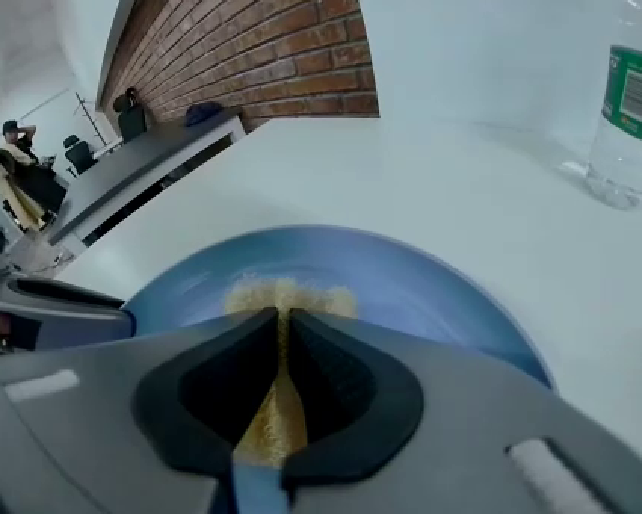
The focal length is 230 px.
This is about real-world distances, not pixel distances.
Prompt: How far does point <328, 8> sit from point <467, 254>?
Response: 55.7 centimeters

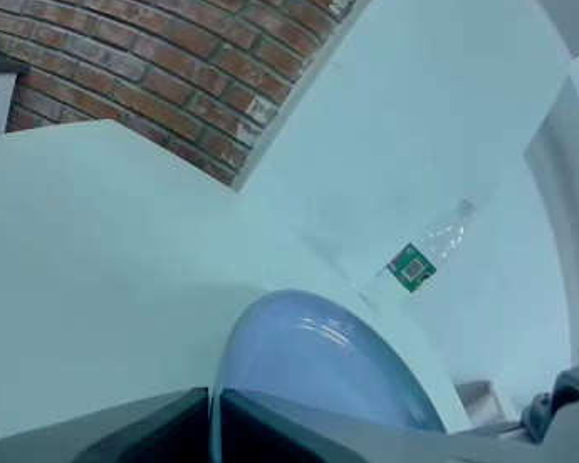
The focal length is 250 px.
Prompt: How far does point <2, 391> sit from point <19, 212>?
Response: 11.9 centimeters

